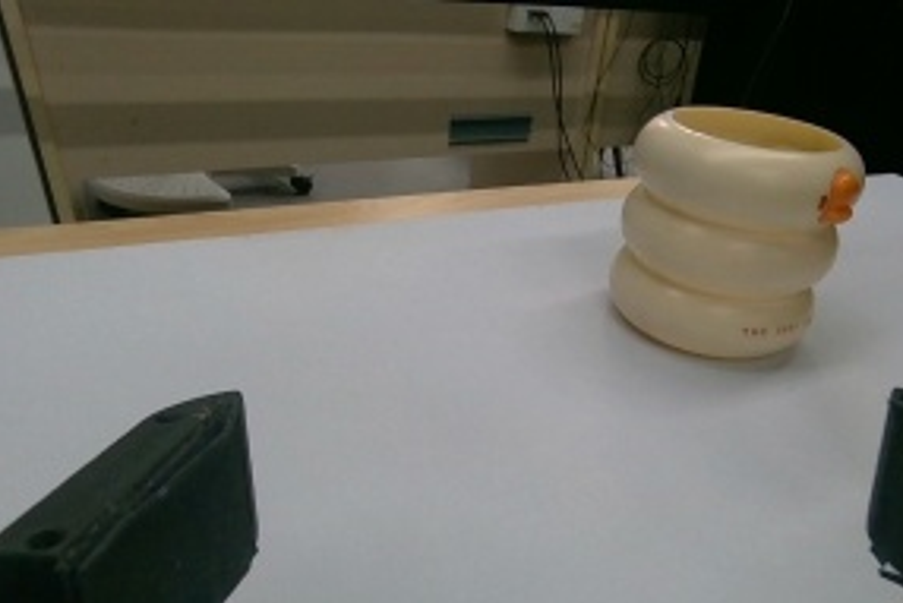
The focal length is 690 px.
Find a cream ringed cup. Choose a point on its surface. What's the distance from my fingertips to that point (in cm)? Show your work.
Where the fingertips would meet: pixel (545, 424), depth ≈ 11.4 cm
Cream ringed cup: pixel (737, 232), depth ≈ 29.6 cm
Forward = object depth - fingertip depth = 29.6 - 11.4 = 18.2 cm
Right of the fingertips ≈ 9.8 cm
Down from the fingertips ≈ -7.1 cm
Distance = √(forward² + right² + down²) = √(18.2² + 9.8² + (-7.1)²) = 21.9 cm
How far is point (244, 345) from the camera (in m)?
0.306
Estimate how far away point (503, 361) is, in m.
0.313
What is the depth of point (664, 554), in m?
0.224
